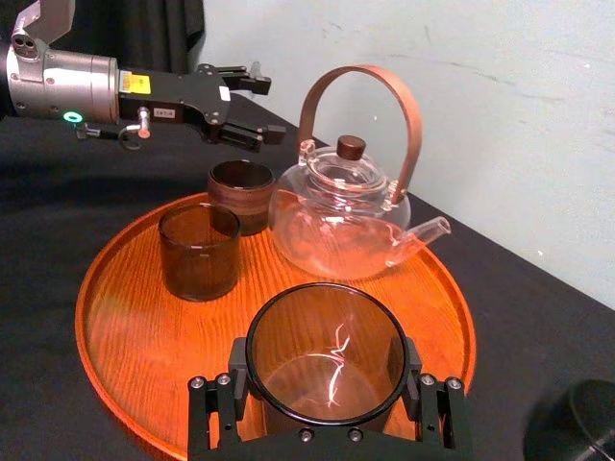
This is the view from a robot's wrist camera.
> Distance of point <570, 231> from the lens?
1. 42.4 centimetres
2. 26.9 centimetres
1. 42.4 centimetres
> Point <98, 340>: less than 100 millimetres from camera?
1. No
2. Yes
1. No
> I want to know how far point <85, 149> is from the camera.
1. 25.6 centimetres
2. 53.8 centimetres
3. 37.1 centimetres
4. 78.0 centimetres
2. 53.8 centimetres
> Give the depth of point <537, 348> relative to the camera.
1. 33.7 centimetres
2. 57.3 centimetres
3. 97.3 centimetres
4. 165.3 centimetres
1. 33.7 centimetres
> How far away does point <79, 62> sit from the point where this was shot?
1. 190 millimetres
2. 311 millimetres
2. 311 millimetres
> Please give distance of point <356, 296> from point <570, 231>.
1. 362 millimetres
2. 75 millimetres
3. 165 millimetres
1. 362 millimetres
